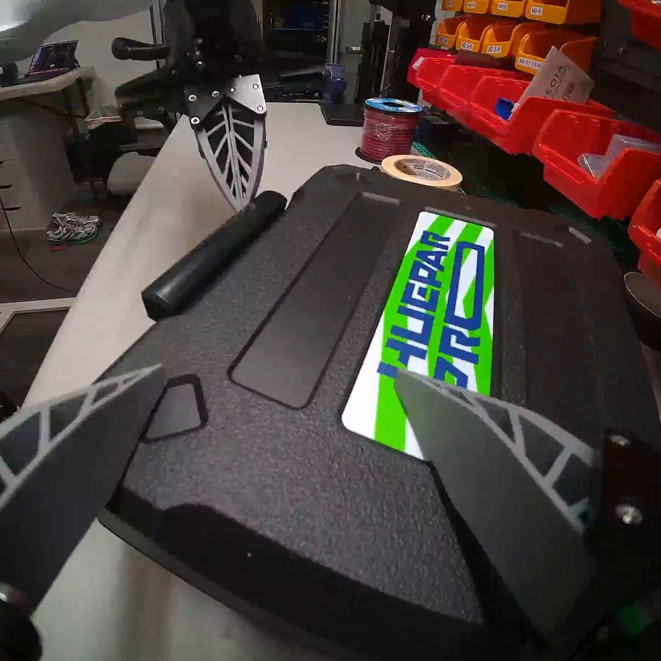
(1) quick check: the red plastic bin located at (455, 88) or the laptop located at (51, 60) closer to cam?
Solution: The red plastic bin
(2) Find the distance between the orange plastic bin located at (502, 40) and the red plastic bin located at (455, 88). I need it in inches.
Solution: Around 6.4 in
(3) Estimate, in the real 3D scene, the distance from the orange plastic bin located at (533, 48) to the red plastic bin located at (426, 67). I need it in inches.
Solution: Around 7.2 in
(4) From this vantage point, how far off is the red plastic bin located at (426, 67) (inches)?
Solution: Around 22.7 in
